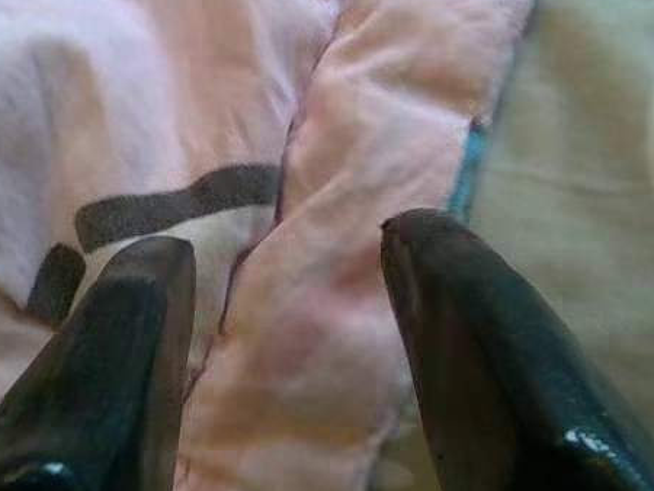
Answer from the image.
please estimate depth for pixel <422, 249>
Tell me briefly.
Pixel <422, 249> sits about 100 millimeters away.
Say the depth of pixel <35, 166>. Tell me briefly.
120 millimeters or so.
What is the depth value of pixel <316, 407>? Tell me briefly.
It's roughly 125 millimeters from the lens.
